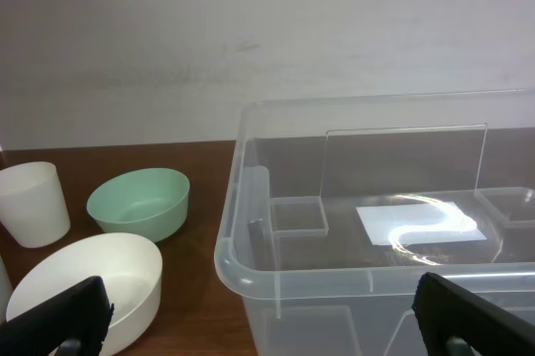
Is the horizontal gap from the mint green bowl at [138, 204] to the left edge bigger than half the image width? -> no
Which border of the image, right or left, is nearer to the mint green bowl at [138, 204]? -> left
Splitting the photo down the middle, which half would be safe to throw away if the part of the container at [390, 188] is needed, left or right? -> left
